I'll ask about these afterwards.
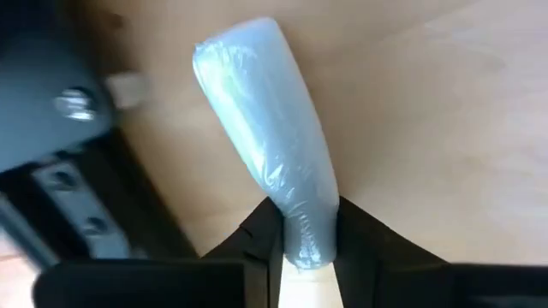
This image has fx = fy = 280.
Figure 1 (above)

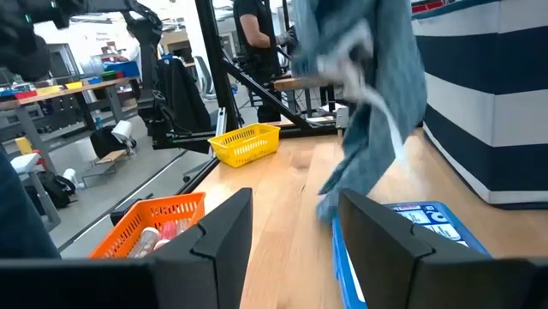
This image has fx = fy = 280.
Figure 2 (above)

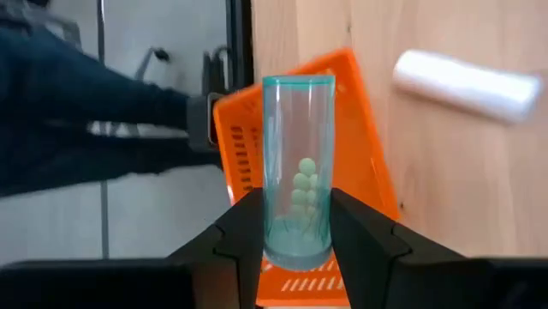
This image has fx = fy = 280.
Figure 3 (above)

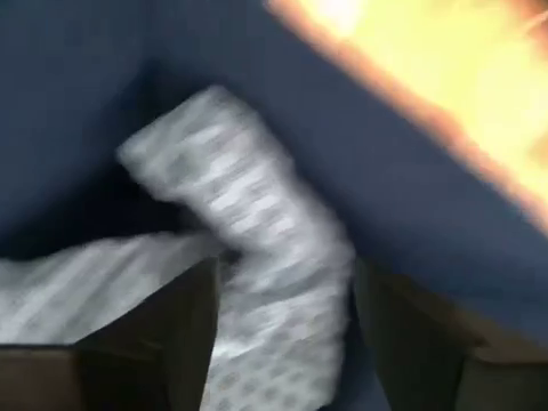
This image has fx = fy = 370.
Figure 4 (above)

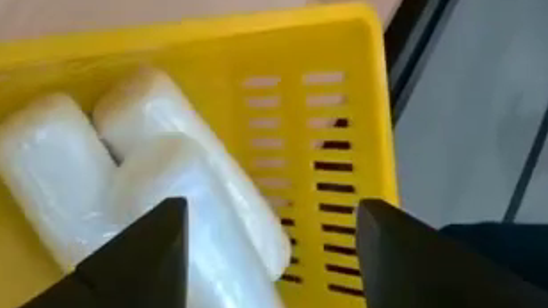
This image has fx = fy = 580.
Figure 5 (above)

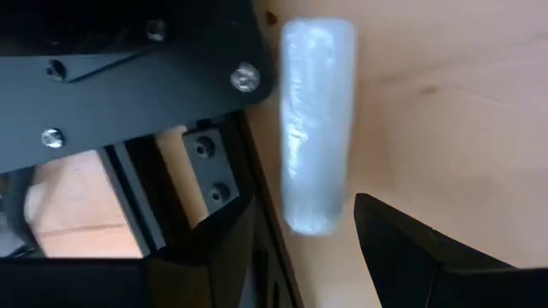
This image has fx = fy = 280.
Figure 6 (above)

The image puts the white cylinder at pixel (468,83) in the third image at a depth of 16.7 cm.
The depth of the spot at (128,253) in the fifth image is 7.9 cm.
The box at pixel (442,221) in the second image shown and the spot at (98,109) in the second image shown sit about 409.1 cm from each other.
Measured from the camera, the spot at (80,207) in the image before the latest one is 15.4 cm away.
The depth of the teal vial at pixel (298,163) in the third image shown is 9.3 cm.
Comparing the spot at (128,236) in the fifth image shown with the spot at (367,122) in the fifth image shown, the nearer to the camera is the spot at (128,236) in the fifth image shown.
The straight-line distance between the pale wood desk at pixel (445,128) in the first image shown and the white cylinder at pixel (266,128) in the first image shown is 5.5 cm.
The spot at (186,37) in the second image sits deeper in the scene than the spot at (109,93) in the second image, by 107.9 cm.
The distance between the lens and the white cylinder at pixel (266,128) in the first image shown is 8.0 cm.
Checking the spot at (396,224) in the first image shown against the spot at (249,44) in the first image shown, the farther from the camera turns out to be the spot at (396,224) in the first image shown.
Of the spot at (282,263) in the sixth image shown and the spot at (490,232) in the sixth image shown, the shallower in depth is the spot at (490,232) in the sixth image shown.
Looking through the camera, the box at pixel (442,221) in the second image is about 30.4 cm away.
